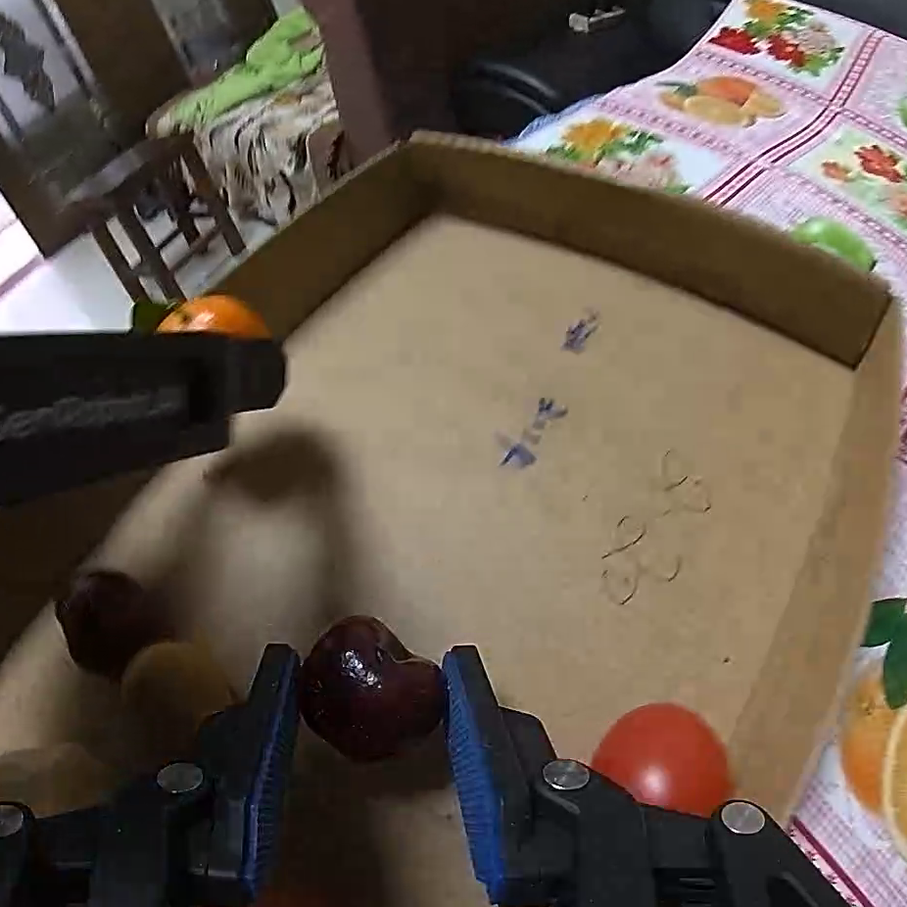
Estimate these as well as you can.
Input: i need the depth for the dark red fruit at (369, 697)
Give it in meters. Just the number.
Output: 0.110
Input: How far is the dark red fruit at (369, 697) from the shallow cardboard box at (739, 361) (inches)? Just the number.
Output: 6.3
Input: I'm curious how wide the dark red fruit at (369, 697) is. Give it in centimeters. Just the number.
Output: 2.8
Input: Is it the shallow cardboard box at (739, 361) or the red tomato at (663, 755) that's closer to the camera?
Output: red tomato
